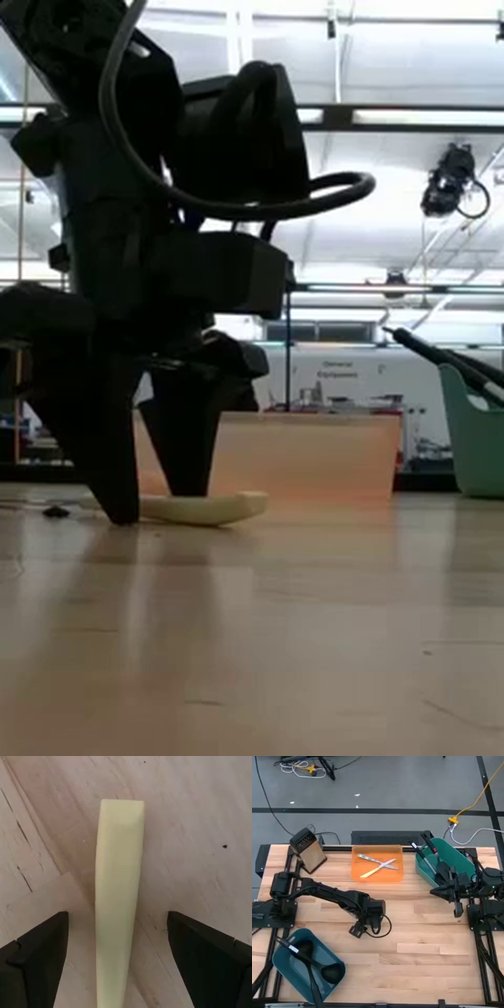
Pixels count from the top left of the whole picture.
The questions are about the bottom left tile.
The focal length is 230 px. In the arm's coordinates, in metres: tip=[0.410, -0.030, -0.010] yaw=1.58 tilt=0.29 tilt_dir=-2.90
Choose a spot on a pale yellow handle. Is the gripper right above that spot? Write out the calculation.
Pale yellow handle: pixel (117, 896)
Where the gripper would land: (119, 923)
Gap right in the picture ≈ -0.001 m
Gap up in the picture ≈ 0.014 m
Picture right, in the arm's axes = (cos(yaw), sin(yaw)) = (cos(1.58), sin(1.58)) = (-0.009, 1.000)
Picture up, in the arm's axes = (-sin(yaw), cos(yaw)) = (-1.000, -0.009)
Move = gap right * picture right + gap up * picture up = -0.001 * (-0.009, 1.000) + 0.014 * (-1.000, -0.009) = (-0.014, -0.001) m
Target = tip + move = (0.410, -0.030) + (-0.014, -0.001) = (0.396, -0.031) m
Length of the move = sqrt((-0.014)^2 + (-0.001)^2) = 0.014 m
Lined up (within 0.02 m)? 0.014 < 0.02, so yes
